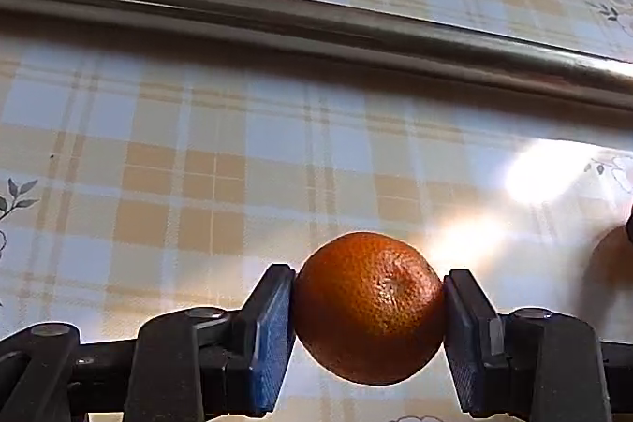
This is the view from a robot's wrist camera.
Suppose a pointer is wrongly resting on the orange at (365, 300) instead of the long metal rod at (479, 68). To fix it, should it slide left or right in the picture?
A) right B) left
A
If both were identical tools, which would look larger to this wrist camera, the long metal rod at (479, 68) or the orange at (365, 300)?
A) the orange B) the long metal rod
A
